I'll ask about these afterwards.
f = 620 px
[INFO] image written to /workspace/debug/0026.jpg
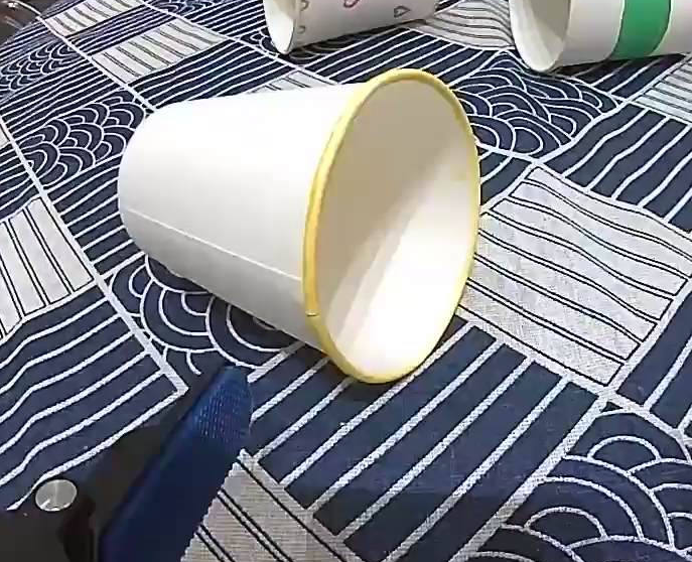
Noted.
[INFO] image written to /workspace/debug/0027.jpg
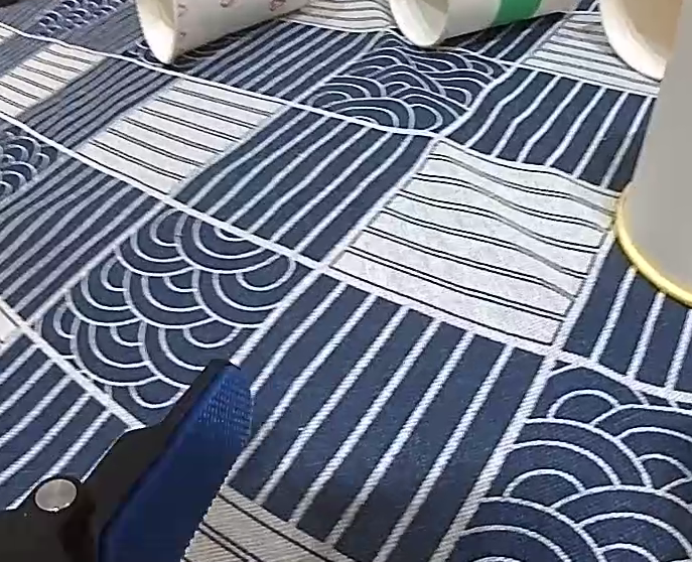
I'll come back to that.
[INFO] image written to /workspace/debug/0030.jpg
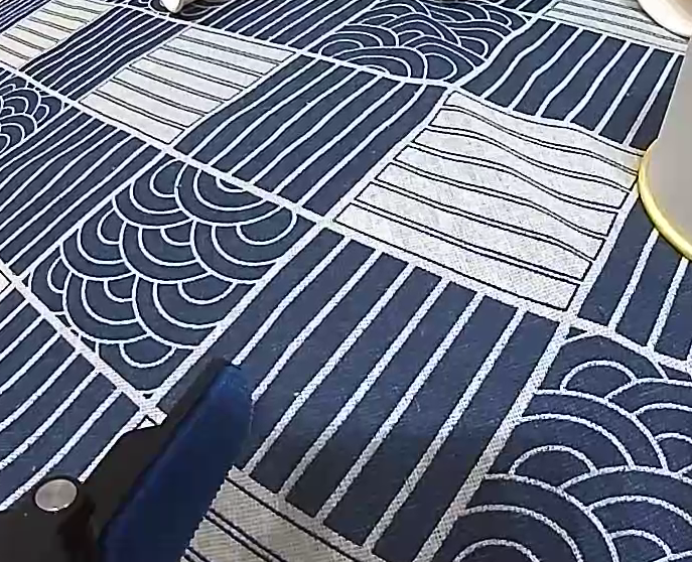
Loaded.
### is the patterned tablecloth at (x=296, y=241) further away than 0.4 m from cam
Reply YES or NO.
NO

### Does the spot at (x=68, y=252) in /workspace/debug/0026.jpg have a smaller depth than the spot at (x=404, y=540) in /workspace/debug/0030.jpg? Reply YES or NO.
NO

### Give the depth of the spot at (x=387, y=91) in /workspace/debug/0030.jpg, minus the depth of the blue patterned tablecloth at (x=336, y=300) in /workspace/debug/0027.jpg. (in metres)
0.038 m

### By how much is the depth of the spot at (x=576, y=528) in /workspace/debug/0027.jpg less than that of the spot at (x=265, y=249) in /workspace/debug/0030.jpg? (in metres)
0.053 m

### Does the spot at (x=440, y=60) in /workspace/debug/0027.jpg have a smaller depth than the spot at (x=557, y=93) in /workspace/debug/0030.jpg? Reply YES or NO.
NO

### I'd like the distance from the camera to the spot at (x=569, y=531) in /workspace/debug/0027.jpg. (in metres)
0.124 m

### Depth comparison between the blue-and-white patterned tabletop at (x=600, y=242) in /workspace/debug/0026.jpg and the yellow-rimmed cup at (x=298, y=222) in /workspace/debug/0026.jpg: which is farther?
The blue-and-white patterned tabletop

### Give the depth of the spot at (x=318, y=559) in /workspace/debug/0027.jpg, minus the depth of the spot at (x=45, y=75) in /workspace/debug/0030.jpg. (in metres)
-0.146 m

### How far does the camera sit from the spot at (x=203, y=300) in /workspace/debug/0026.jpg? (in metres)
0.196 m

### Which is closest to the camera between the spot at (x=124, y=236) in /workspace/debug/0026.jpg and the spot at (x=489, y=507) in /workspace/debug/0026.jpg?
The spot at (x=489, y=507) in /workspace/debug/0026.jpg

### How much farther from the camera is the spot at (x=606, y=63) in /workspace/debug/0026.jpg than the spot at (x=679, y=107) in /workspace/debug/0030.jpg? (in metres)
0.137 m

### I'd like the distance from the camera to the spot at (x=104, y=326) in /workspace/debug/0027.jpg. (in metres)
0.188 m

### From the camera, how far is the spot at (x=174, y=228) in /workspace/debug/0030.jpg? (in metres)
0.189 m

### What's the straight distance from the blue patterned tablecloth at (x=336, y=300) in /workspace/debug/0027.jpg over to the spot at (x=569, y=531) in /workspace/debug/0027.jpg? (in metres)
0.092 m

